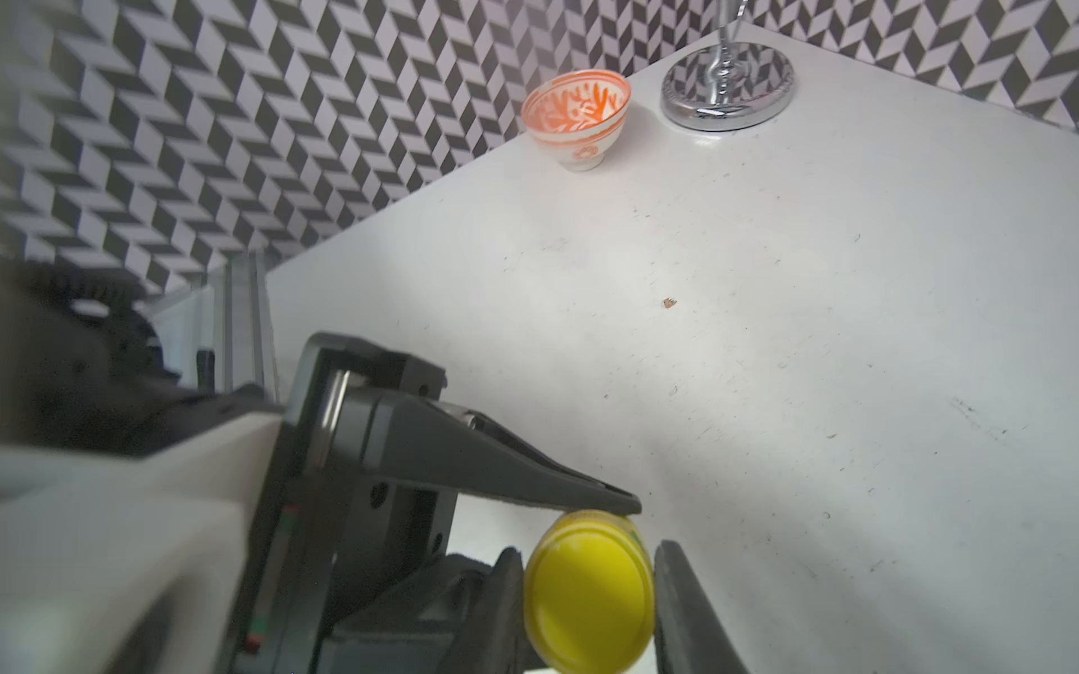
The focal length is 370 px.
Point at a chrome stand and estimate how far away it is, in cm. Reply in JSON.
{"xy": [728, 96], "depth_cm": 42.4}
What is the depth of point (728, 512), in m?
0.226
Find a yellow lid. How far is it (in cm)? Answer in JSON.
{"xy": [584, 619], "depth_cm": 9.0}
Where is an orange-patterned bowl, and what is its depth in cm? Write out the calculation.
Pixel: (575, 117)
Opposite edges: (545, 149), (617, 73)
Size in the image = sqrt((617 - 545)^2 + (149 - 73)^2) = 105 px
Physical size ≈ 11.6 cm
Distance = focal length * physical size / size in the image = 370 * 11.6 / 105 = 40.9 cm
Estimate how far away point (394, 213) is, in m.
0.443
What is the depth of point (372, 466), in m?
0.095
